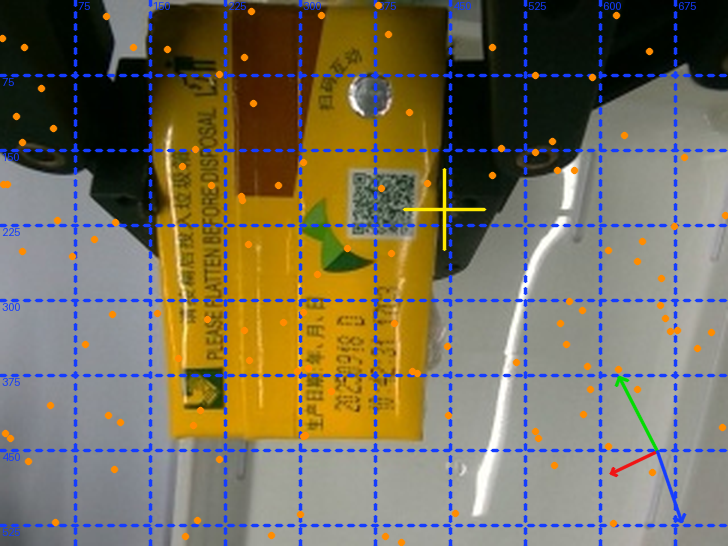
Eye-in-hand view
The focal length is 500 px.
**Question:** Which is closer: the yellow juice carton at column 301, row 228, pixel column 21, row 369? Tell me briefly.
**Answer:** The closer one is the yellow juice carton at column 301, row 228.

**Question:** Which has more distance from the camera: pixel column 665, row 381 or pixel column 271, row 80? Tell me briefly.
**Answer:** Looks like pixel column 665, row 381.

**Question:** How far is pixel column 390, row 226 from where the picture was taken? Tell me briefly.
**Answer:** Roughly 7.5 centimeters from the viewpoint.

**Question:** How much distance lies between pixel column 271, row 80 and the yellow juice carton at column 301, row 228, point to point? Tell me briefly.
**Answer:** Approximately 2.2 centimeters.

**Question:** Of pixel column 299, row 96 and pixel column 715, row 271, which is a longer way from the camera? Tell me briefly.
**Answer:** Pixel column 715, row 271.

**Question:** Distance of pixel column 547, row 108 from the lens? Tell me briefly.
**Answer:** Roughly 6.0 centimeters from the viewpoint.

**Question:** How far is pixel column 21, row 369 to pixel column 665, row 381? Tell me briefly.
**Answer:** They're about 26.4 centimeters apart.

